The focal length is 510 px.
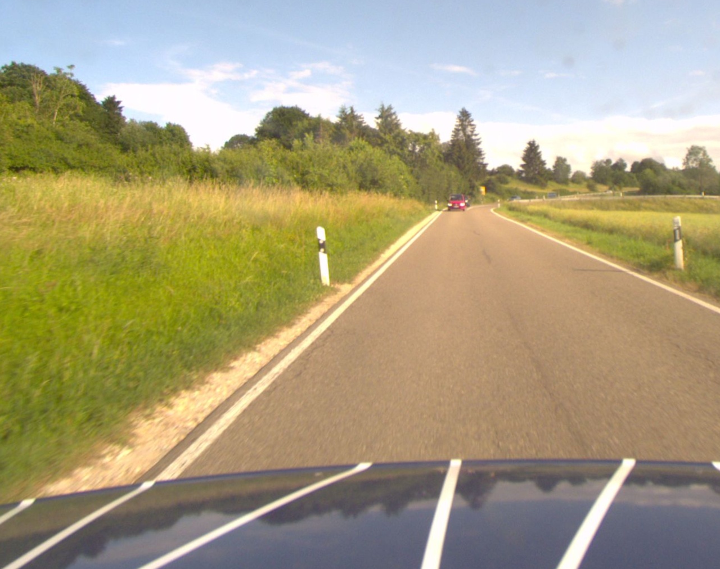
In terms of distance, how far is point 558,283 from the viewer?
9.14 metres

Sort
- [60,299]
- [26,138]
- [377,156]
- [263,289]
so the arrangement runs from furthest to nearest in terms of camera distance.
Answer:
[26,138] → [377,156] → [263,289] → [60,299]

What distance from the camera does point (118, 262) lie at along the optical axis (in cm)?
725

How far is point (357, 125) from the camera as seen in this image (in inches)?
2407

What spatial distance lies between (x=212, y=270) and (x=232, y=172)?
47.6 ft

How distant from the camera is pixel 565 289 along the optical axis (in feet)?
27.9

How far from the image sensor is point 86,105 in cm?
4988

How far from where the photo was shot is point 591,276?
31.3 feet

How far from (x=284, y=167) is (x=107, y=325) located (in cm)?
1834

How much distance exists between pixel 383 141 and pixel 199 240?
1832 inches

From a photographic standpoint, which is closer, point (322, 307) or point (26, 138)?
point (322, 307)

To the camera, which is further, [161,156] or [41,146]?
[41,146]

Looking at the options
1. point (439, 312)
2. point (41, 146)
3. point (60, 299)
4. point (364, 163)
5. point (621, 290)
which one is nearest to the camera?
point (60, 299)

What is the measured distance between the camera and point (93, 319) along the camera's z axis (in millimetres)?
6207

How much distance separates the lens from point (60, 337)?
561 cm

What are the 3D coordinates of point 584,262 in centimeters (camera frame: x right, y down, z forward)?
(532, -45, 1141)

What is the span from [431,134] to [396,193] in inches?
795

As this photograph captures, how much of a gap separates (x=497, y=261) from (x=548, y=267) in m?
1.76

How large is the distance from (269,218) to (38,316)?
8063 millimetres

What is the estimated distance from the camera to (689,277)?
834cm

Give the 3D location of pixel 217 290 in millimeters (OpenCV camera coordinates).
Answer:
(-2062, 54, 8483)

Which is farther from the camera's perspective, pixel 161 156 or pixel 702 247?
pixel 161 156

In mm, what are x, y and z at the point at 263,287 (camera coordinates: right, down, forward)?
(-1549, 3, 9352)
